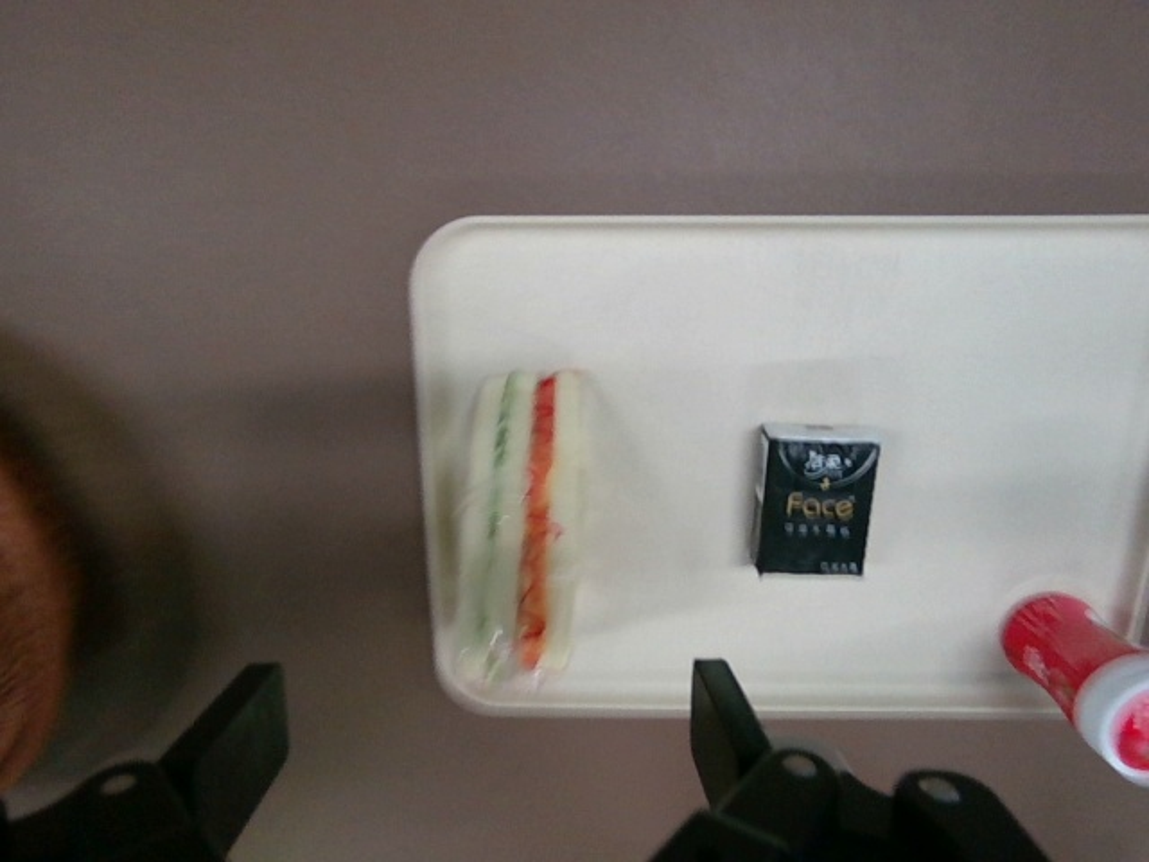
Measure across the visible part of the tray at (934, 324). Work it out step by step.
True size: about 26.9 cm
Edge pixels: (779, 217), (780, 716)
Apparent size = sqrt((780 - 779)^2 + (716 - 217)^2) = 499 px
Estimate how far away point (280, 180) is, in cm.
32.4
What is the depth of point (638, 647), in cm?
38.2
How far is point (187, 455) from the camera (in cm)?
36.0
